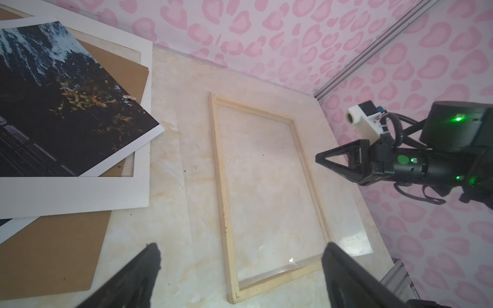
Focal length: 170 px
Question: Teleop check — nudging the hand 100 mm forward, would it still be short of the brown backing board located at [50, 254]? Return a boolean.
Answer: false

Question: What two moves in the plane normal to the approach direction would put the TCP in line with the brown backing board located at [50, 254]? No need to be exact.
Answer: left by 237 mm, down by 116 mm

